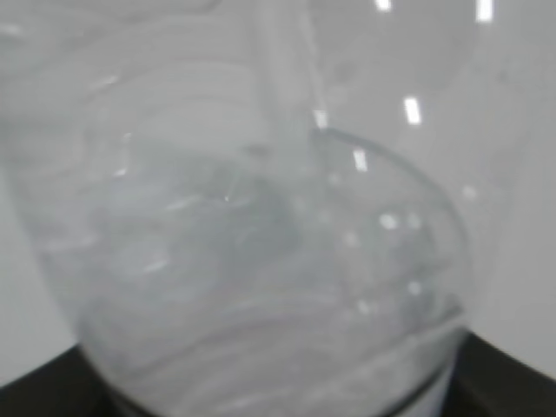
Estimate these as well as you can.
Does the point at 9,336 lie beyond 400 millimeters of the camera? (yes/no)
no
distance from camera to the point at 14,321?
294 millimeters
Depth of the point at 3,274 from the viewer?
297 millimeters
